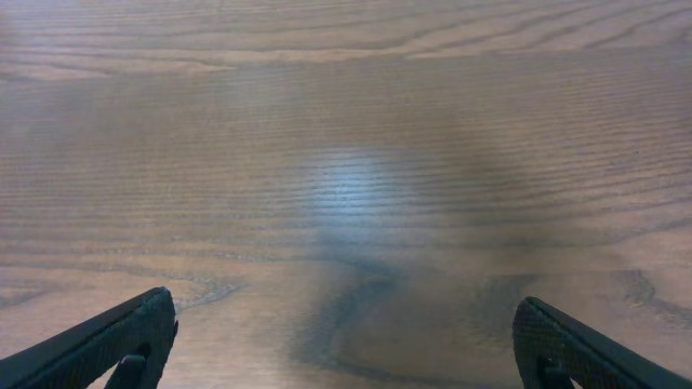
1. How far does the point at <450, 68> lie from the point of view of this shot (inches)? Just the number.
10.7
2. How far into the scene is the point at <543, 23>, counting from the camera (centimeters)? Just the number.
29.5
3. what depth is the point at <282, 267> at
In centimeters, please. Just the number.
19.7
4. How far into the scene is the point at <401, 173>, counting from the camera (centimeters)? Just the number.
22.5
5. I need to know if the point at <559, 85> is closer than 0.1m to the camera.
no
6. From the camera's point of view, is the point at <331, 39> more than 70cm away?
no
